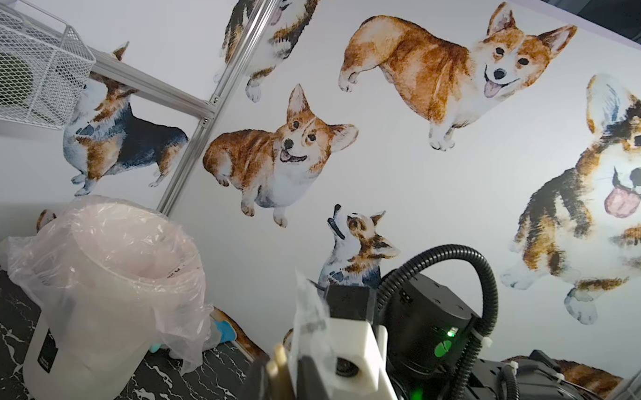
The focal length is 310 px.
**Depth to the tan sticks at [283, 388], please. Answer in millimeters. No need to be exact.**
Roughly 85 mm.

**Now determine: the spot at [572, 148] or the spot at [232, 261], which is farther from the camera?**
The spot at [232, 261].

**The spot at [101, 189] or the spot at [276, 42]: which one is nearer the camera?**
The spot at [101, 189].

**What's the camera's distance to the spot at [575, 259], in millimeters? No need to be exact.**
Roughly 640 mm.

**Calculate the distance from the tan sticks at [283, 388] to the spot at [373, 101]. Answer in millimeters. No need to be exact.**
Roughly 722 mm.

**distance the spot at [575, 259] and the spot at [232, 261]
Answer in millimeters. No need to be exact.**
Roughly 742 mm.

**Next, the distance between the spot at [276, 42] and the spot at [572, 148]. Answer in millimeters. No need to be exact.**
Roughly 675 mm.

